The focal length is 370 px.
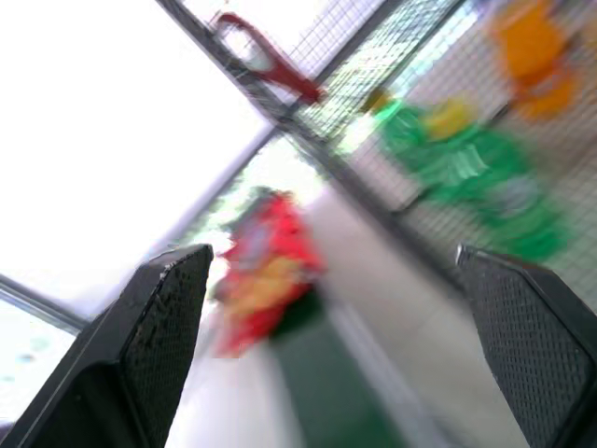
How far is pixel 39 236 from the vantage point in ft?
2.492

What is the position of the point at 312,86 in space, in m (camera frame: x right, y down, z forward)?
(0.009, -0.094, 0.248)

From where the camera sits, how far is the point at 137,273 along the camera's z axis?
7.3cm

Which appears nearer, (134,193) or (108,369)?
(108,369)

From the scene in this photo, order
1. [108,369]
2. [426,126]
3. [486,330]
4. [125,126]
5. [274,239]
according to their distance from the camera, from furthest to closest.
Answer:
[125,126]
[274,239]
[426,126]
[486,330]
[108,369]

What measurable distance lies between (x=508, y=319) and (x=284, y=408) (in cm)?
24.9

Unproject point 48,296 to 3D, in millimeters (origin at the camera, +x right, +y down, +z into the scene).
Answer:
(-553, 154, 804)

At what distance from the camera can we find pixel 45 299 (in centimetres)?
80.6

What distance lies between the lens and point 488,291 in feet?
0.287

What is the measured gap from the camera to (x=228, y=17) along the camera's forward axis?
0.230 meters

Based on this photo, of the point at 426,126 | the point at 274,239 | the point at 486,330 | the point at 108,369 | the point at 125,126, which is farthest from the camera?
the point at 125,126

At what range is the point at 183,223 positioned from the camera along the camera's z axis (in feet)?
2.714

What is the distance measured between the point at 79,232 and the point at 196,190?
0.260 m

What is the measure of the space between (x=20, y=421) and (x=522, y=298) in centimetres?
8.7

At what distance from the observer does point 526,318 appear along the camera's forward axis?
72 mm

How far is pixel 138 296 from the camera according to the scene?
0.219 ft

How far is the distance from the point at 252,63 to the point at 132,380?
242 mm

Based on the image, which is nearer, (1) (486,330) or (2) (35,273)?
(1) (486,330)

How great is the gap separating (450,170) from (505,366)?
20.0 cm

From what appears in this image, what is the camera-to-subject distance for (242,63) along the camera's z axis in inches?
10.29

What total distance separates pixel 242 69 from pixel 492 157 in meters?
0.186

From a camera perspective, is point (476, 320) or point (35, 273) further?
point (35, 273)

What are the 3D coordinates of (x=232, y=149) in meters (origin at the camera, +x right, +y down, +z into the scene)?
(-0.143, -0.165, 0.796)
